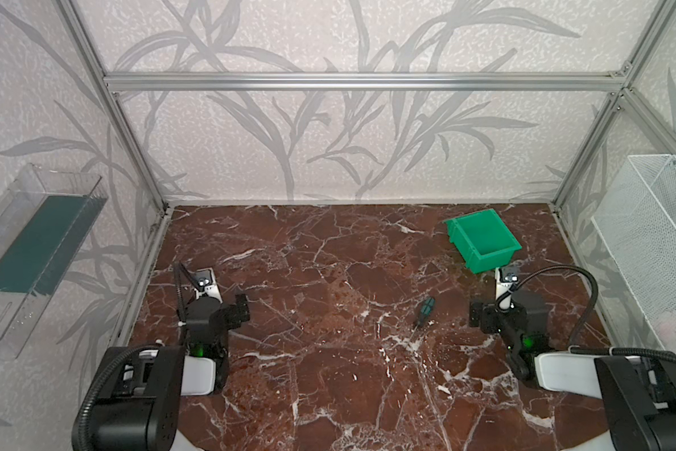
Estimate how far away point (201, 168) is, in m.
1.18
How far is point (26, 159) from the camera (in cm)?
76.0
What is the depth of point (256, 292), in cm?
104.7
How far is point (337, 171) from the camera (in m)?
1.20
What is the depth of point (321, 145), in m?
1.13
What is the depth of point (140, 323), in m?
0.99
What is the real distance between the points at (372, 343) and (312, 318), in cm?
15.6
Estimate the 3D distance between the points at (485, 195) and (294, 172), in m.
0.58
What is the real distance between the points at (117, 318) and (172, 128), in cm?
49.8
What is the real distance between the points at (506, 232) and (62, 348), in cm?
104.2
